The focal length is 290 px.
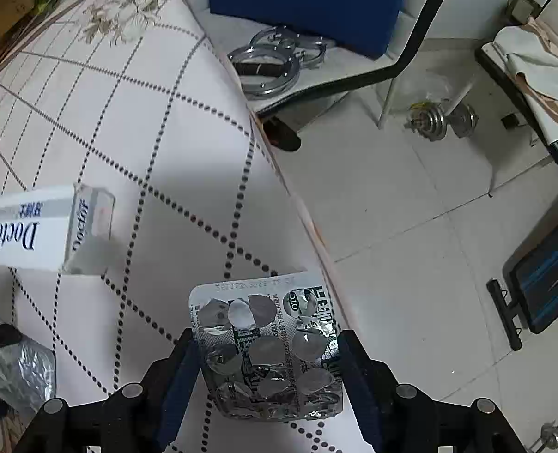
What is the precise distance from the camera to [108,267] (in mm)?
144

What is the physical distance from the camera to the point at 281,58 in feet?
1.75

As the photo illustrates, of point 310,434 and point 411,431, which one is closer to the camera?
point 411,431

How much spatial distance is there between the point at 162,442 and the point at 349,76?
25.34 inches

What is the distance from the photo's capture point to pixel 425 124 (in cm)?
91.0

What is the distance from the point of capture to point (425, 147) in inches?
38.06

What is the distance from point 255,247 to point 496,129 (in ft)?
4.63

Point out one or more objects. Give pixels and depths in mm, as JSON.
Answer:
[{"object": "used pill blister pack", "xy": [271, 350], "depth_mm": 101}, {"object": "dumbbell", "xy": [442, 122], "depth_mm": 859}]

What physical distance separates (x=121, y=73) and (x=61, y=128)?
6.6 cm

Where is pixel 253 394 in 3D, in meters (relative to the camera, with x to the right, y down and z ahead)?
(-0.010, 0.066, 0.099)

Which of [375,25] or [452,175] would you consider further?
[452,175]

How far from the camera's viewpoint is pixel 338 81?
1.775 feet

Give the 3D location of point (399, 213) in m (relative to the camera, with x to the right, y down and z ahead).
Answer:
(0.411, -0.052, 0.913)

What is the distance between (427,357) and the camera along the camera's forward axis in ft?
2.61

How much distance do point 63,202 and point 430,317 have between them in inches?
39.20

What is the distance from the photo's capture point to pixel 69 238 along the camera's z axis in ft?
0.38

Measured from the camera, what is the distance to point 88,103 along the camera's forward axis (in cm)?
17.6

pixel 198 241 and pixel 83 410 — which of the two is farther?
pixel 198 241
